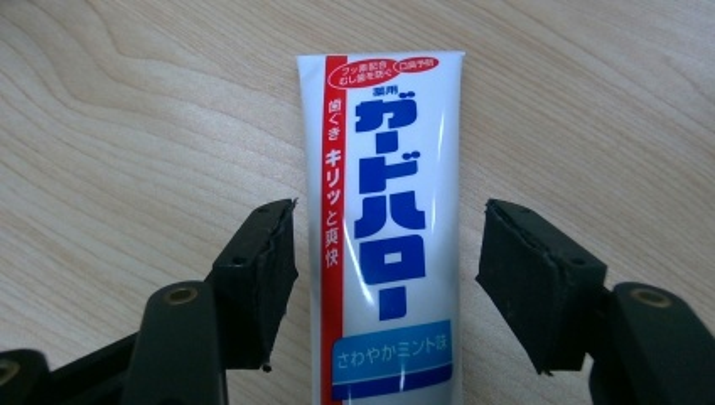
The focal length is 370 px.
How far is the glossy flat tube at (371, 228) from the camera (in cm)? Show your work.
True size ≈ 4.2 cm
Endpoints: (311, 228), (457, 228)
Size in pixels = 457 - 311 = 146 px
Distance = focal length * true size / size in pixels = 370 * 4.2 / 146 = 10.6 cm
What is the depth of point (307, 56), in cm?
13.4
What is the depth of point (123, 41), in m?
0.149
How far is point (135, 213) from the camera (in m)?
0.134
